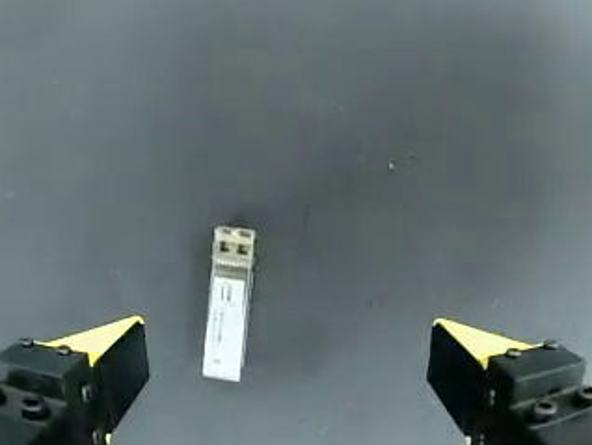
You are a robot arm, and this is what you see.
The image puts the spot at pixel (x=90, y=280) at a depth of 5.5 inches.
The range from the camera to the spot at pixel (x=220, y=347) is 5.2 inches.
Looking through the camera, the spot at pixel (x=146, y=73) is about 5.6 inches away.
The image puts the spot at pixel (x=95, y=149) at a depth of 5.6 inches.
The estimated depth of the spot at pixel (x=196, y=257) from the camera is 5.5 inches.
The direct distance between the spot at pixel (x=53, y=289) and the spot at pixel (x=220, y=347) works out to 3.0 inches.
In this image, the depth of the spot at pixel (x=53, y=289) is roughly 5.5 inches.
